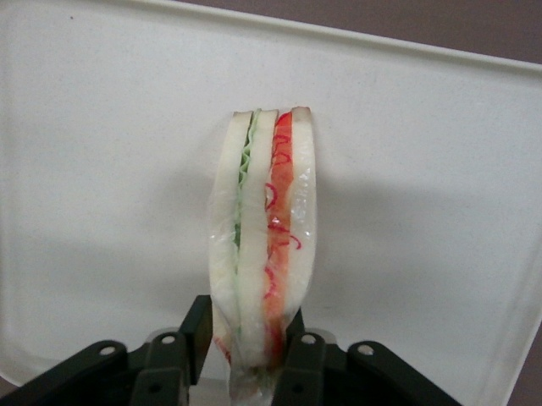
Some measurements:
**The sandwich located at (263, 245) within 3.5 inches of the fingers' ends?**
yes

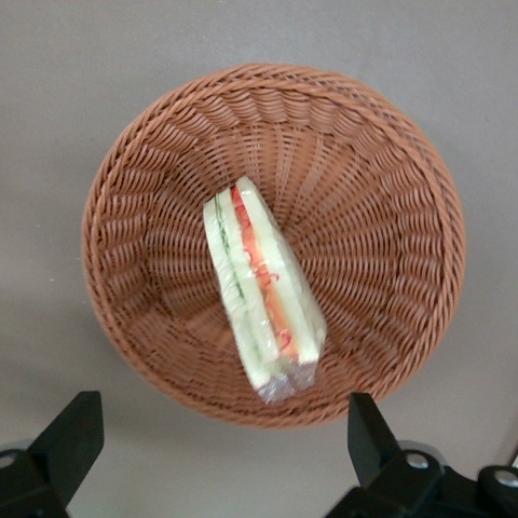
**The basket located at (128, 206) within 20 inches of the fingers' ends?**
yes

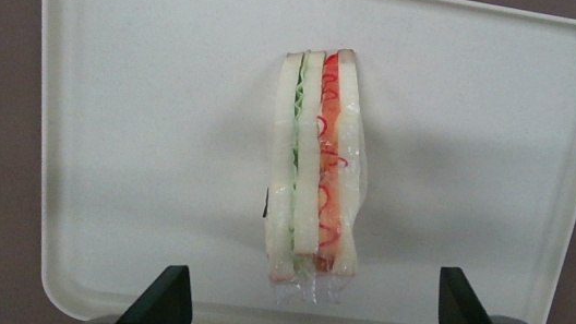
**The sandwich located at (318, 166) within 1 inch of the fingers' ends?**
no

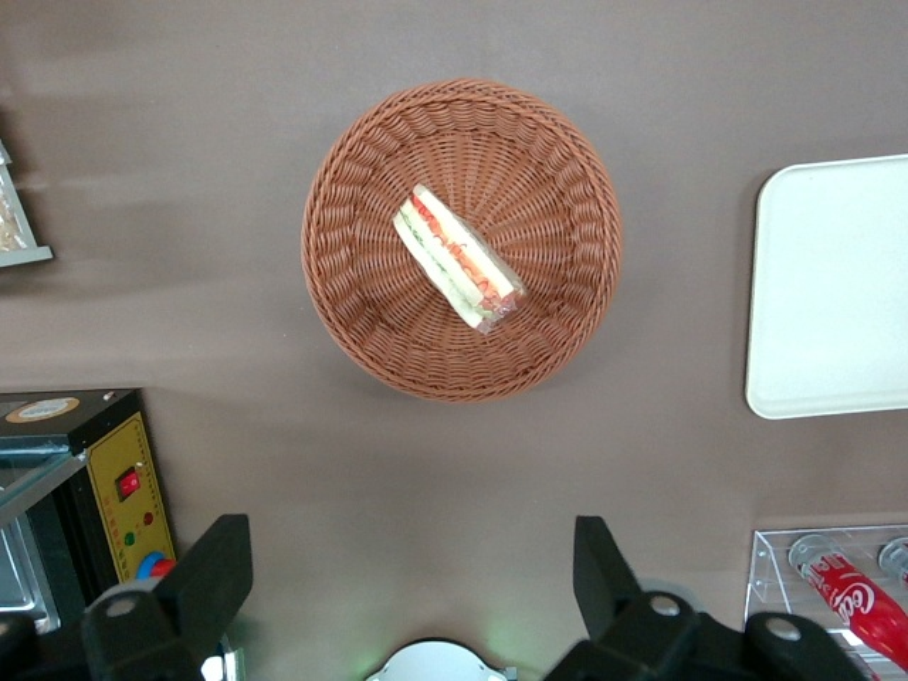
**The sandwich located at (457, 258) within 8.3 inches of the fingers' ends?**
no

